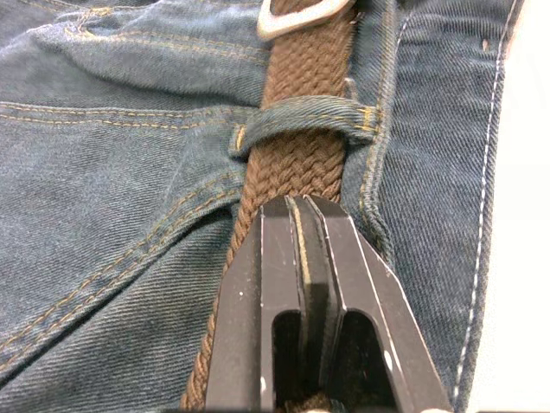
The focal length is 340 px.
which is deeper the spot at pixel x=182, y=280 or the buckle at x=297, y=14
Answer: the buckle at x=297, y=14
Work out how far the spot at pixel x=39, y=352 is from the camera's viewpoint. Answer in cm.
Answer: 9.1 centimeters
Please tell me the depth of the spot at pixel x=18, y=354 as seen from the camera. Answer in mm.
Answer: 92 millimeters
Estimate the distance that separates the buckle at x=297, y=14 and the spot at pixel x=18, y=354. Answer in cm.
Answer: 14.1 centimeters
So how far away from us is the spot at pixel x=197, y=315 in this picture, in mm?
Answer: 95 millimeters
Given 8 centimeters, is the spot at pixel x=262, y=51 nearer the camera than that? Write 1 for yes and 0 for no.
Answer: 0
